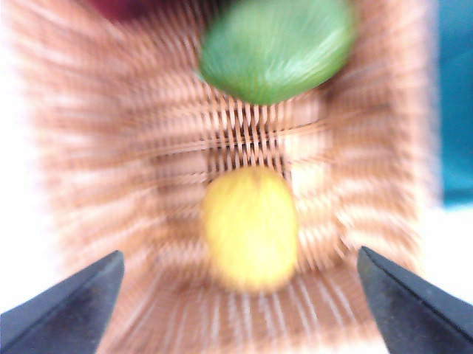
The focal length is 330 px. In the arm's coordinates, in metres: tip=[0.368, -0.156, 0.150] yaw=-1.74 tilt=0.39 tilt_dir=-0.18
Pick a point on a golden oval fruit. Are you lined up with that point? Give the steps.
Golden oval fruit: at (251, 229)
Spot straight below the gripper: (243, 233)
Offset right in the picture ≈ 0.004 m
Offset up in the picture ≈ 0.002 m
Picture right, in the arm's axes = (cos(yaw), sin(yaw)) = (cos(-1.74), sin(-1.74)) = (-0.168, -0.986)
Picture up, in the arm's axes = (-sin(yaw), cos(yaw)) = (0.986, -0.168)
Move = offset right × picture right + offset up × picture up = 0.004 × (-0.168, -0.986) + 0.002 × (0.986, -0.168) = (0.001, -0.004) m
Goal = tip + move = (0.368, -0.156) + (0.001, -0.004) = (0.369, -0.160) m
Length of the move = √(0.001² + (-0.004)²) = 0.004 m
Lined up (within 0.02 m)? 0.004 < 0.02, so yes
